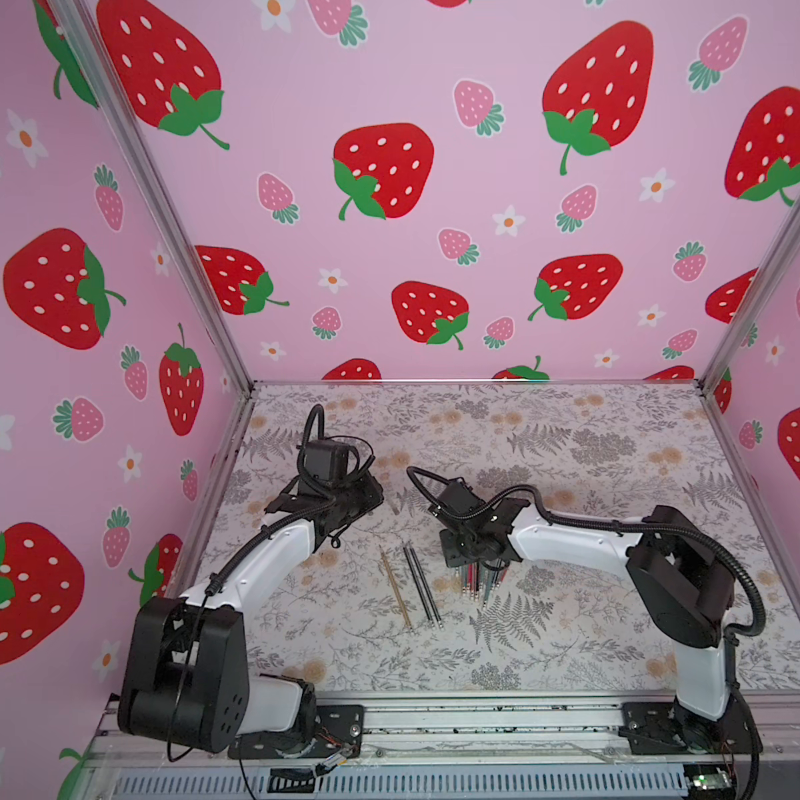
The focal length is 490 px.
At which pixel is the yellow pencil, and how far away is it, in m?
(405, 612), 0.874 m
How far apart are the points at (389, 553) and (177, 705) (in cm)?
57.6
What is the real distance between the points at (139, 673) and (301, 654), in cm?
43.7
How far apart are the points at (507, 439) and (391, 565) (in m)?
0.395
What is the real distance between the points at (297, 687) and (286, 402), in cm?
71.7
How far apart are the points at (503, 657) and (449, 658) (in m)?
0.092
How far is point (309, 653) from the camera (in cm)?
83.3
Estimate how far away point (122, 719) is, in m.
0.429
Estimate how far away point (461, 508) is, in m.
0.722
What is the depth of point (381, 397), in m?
1.216
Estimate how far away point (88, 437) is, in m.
0.741
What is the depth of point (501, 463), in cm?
109.0
